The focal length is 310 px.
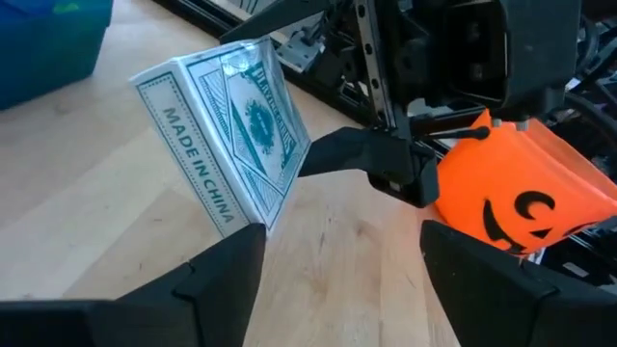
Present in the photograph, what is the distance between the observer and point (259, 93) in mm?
132

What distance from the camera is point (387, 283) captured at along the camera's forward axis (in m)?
0.269

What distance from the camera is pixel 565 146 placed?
397 mm

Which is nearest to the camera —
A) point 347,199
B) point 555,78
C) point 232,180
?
point 232,180

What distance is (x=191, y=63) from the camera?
9.5cm

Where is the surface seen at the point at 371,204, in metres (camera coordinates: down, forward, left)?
(0.031, 0.345, -0.067)

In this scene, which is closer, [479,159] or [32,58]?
[32,58]

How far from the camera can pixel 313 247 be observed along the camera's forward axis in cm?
26.1

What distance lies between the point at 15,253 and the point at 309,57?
407 millimetres

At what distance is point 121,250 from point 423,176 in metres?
0.182

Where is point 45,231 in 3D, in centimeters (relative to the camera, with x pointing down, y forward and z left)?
(3.1, 17.3, 14.8)

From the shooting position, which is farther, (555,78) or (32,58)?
(32,58)

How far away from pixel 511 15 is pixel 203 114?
0.129 metres

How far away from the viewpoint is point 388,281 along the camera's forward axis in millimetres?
271

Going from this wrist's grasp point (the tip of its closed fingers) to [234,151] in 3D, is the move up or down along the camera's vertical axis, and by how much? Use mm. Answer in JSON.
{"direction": "up", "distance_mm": 27}

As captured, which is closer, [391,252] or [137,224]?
[137,224]

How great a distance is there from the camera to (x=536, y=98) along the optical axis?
5.50 inches

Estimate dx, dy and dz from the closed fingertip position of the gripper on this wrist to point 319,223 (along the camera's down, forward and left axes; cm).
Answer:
(2.3, 17.5, 0.2)

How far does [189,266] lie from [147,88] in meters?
0.054

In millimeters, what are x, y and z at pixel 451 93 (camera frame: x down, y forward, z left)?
(-45, 168, -76)

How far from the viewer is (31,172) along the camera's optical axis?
0.193 metres

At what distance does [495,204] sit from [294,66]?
0.315m

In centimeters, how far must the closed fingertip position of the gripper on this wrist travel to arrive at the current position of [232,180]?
4.0

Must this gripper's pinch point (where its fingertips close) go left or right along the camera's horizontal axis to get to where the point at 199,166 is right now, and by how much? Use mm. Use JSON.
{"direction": "left", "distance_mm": 46}

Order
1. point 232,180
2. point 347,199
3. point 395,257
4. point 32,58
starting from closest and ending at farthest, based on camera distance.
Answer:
point 232,180 < point 32,58 < point 395,257 < point 347,199

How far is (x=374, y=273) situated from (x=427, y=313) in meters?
0.056

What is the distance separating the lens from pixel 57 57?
0.218 m
